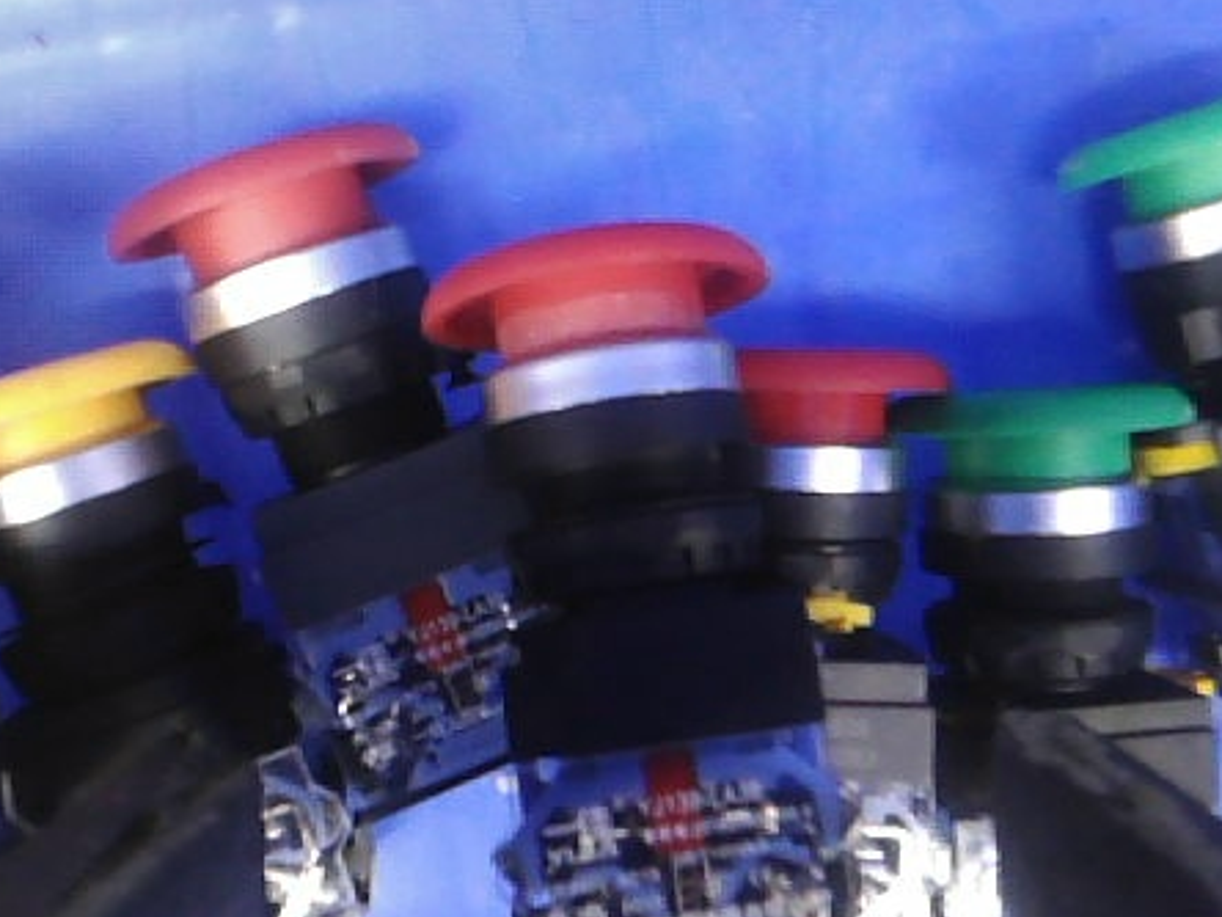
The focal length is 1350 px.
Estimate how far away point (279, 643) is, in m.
0.164
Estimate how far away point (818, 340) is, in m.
0.192
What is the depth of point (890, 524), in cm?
16.5
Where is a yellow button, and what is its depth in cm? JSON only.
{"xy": [39, 414], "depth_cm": 14.9}
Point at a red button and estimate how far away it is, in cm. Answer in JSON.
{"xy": [290, 194], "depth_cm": 15.3}
